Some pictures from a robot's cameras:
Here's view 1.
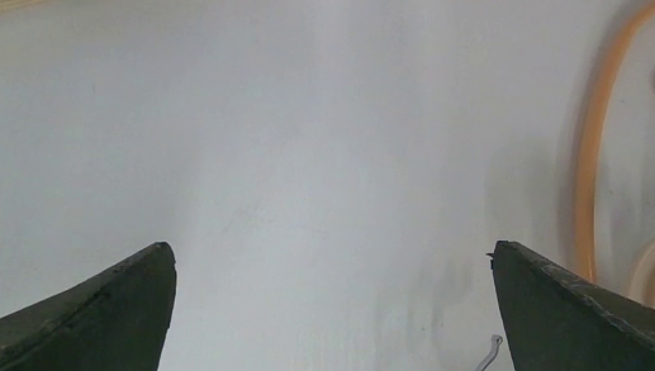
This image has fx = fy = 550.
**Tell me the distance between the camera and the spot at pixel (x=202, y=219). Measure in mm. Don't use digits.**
two hundred thirty-four millimetres

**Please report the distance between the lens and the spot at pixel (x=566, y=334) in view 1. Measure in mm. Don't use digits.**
one hundred three millimetres

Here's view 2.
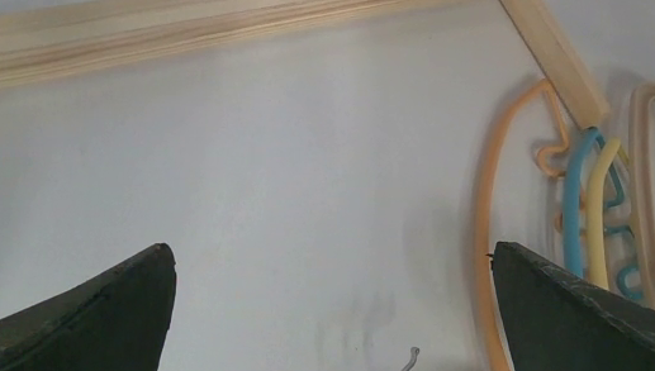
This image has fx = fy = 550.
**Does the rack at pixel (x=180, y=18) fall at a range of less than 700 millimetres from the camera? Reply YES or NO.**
YES

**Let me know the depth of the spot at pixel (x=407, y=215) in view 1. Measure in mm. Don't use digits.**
two hundred fifty-four millimetres

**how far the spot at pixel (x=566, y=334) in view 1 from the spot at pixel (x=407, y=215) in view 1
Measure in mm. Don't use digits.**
one hundred fifty-two millimetres

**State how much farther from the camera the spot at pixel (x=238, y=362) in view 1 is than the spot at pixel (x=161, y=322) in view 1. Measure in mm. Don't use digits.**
eighty-two millimetres

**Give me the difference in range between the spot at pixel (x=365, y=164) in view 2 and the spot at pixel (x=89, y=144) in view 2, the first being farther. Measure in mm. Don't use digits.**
fifty-three millimetres

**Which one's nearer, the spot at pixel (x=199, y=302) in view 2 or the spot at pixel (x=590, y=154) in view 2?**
the spot at pixel (x=199, y=302) in view 2

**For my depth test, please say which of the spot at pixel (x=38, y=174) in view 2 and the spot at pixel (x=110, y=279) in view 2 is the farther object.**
the spot at pixel (x=38, y=174) in view 2

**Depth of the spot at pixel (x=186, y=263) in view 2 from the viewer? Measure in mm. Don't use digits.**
two hundred eighty-one millimetres

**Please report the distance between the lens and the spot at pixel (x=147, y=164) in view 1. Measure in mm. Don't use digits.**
two hundred thirty-four millimetres

